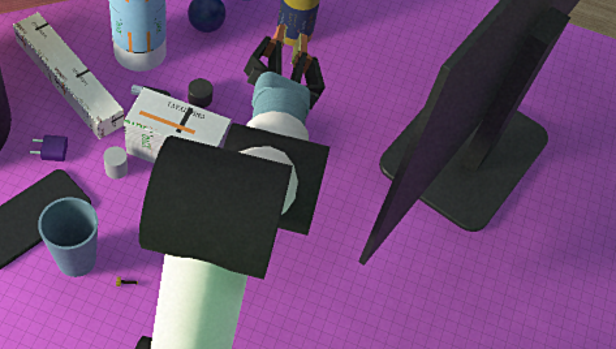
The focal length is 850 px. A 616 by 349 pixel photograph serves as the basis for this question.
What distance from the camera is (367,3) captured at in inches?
52.91

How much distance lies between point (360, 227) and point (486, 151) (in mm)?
195

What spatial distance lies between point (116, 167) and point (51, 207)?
13.5cm

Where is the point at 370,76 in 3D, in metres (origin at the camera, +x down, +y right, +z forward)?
(-0.145, 0.092, 1.268)

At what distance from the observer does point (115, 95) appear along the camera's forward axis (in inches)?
46.83

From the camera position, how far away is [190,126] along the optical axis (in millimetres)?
1087

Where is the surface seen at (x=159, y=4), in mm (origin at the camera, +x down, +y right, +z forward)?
(-226, -197, 1126)

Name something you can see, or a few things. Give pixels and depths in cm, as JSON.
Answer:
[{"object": "box", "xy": [69, 76], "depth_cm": 115.1}]

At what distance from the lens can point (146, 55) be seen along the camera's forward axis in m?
1.191

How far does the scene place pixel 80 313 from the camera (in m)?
1.015

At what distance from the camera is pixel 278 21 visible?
1.270 meters

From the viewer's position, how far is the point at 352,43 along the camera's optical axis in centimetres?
129.6

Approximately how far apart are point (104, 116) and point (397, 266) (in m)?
0.435

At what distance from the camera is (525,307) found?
43.36 inches
